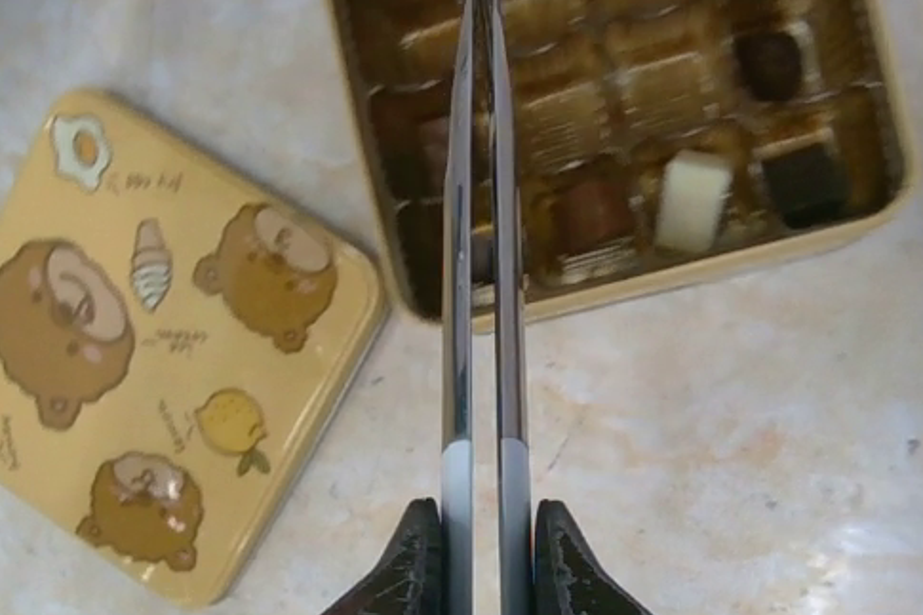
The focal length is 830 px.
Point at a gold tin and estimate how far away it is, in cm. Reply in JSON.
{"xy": [166, 318], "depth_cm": 36.2}
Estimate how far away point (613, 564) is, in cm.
34.6
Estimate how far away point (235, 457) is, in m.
0.360
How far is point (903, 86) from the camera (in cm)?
31.5
